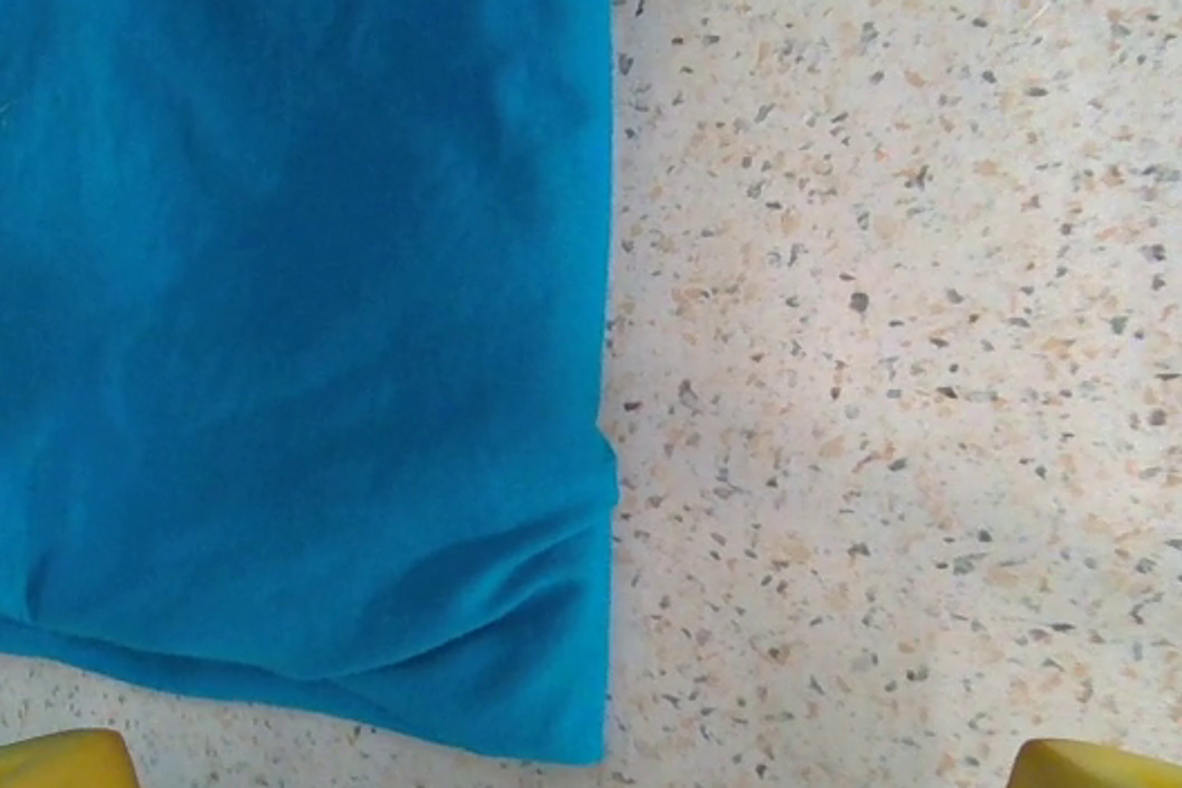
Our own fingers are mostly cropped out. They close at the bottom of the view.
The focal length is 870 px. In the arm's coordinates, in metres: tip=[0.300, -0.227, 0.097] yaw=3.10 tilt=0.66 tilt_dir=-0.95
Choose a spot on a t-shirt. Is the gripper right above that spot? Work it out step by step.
T-shirt: pixel (242, 312)
Where the gripper would land: (758, 657)
Offset right in the image ≈ -0.118 m
Offset up in the image ≈ 0.075 m
Image right, in the arm's axes = (cos(yaw), sin(yaw)) = (cos(3.10), sin(3.10)) = (-0.999, 0.042)
Image up, in the arm's axes = (-sin(yaw), cos(yaw)) = (-0.042, -0.999)
Move = offset right × image right + offset up × image up = -0.118 × (-0.999, 0.042) + 0.075 × (-0.042, -0.999) = (0.115, -0.080) m
Goal = tip + move = (0.300, -0.227) + (0.115, -0.080) = (0.415, -0.307) m
Distance to move = √(0.115² + (-0.080)²) = 0.140 m
Lined up (within 0.02 m)? 0.140 ≥ 0.02, so no
